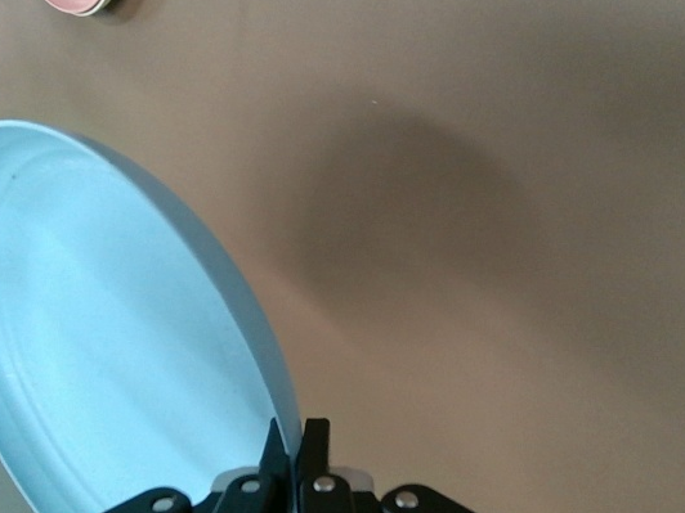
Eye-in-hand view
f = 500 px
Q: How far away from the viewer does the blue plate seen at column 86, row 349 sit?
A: The depth is 8.3 in.
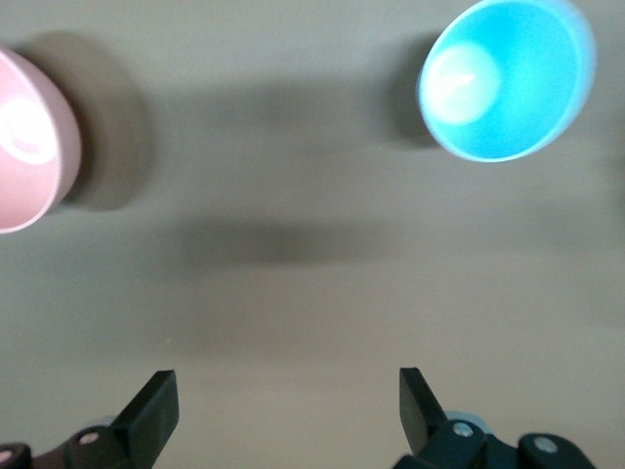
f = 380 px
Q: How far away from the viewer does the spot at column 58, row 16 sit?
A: The depth is 10.9 in.
